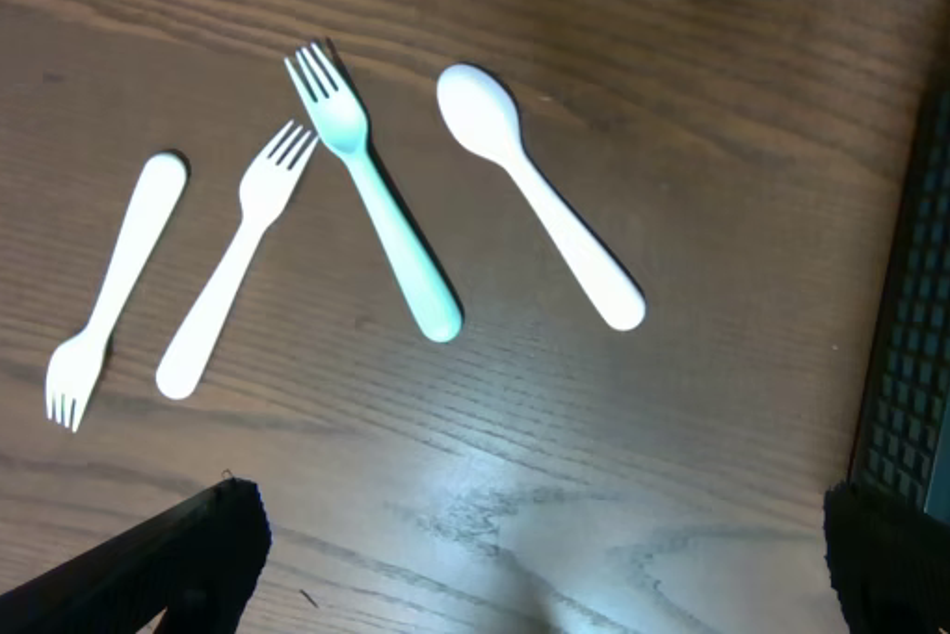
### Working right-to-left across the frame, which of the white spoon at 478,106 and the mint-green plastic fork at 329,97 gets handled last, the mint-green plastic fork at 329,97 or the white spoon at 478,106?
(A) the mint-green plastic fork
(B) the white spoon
(A)

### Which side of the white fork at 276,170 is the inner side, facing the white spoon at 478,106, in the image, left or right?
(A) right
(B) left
(A)

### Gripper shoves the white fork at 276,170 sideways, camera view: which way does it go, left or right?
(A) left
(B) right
(A)

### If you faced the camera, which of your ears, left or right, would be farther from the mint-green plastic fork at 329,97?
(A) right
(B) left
(B)

